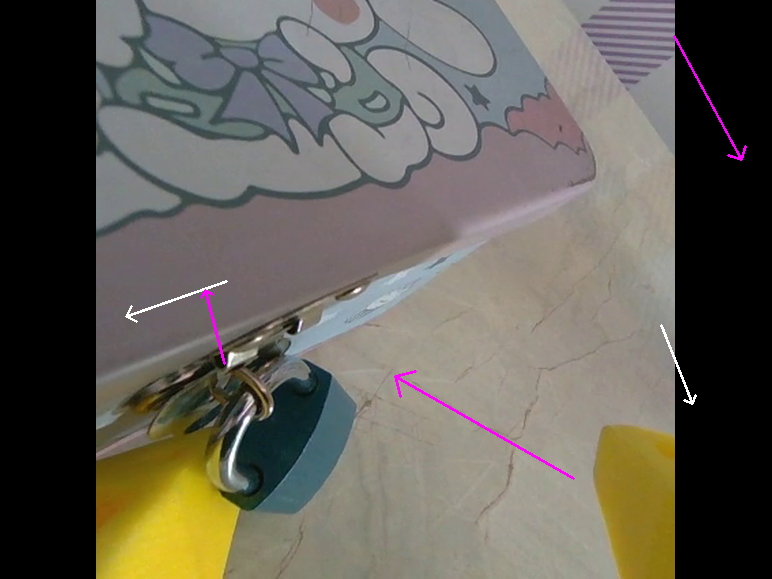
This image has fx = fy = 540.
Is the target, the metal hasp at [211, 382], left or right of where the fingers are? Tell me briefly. Going by the photo, left.
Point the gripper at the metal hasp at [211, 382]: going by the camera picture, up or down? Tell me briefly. Up, as the camera sees it.
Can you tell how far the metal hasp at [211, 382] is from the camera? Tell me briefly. Maybe 7.1 centimeters.
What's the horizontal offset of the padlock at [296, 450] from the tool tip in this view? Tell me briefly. Approximately 1.9 centimeters left.
